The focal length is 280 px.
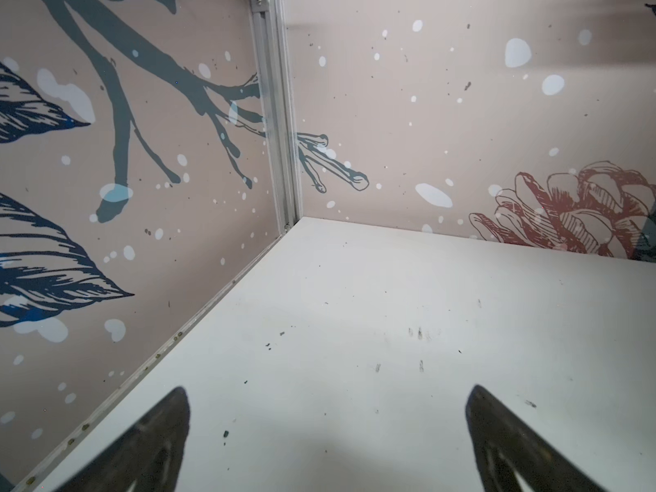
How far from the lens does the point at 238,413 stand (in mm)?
228

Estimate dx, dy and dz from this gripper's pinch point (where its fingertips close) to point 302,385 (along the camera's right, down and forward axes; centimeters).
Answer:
(-2.1, 6.5, 15.0)

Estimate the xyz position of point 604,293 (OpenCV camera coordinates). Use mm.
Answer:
(323, 52, 327)

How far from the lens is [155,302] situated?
1.091 ft

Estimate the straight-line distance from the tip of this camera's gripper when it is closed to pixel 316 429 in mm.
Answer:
145

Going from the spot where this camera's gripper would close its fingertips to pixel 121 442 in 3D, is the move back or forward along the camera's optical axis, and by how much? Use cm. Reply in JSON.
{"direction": "back", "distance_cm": 2.5}

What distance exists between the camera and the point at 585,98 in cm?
35.8

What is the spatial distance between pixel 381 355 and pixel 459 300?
126 mm

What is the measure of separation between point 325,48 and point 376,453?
49.0 centimetres

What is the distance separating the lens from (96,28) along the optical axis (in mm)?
239

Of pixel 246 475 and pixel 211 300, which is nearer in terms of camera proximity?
pixel 246 475

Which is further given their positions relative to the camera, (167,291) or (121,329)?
(167,291)

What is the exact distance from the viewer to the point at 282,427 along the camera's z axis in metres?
0.217

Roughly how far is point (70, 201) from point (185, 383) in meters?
0.182

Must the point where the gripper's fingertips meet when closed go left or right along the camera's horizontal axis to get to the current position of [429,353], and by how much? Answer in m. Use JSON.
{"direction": "right", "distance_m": 0.098}

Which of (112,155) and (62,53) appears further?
(112,155)

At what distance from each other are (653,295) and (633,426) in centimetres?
19.8

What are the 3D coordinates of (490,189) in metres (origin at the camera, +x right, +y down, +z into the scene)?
(0.259, -0.085, 0.440)

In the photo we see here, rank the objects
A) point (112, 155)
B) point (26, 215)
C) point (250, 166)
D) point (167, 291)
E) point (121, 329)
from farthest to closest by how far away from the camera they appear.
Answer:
point (250, 166) → point (167, 291) → point (121, 329) → point (112, 155) → point (26, 215)

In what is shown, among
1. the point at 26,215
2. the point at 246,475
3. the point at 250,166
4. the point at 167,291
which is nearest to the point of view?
the point at 246,475

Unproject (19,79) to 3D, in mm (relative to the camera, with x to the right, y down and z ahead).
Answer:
(-230, -116, 201)

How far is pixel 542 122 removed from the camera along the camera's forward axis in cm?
38.3

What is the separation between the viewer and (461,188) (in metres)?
0.455

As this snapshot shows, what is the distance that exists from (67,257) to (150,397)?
138mm

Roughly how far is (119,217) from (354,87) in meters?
0.370

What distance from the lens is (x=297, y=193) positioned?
0.554 metres

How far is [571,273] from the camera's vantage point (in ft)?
1.181
